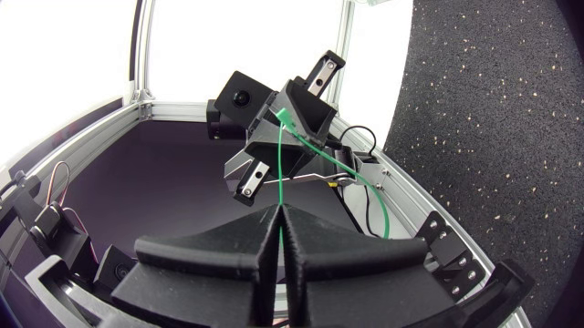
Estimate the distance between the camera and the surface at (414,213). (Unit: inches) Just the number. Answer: 13
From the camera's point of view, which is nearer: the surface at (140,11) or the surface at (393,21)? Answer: surface at (393,21)
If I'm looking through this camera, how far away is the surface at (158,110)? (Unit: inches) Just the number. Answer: 26
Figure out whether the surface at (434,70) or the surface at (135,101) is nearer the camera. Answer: surface at (434,70)
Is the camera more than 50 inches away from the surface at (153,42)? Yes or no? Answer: no
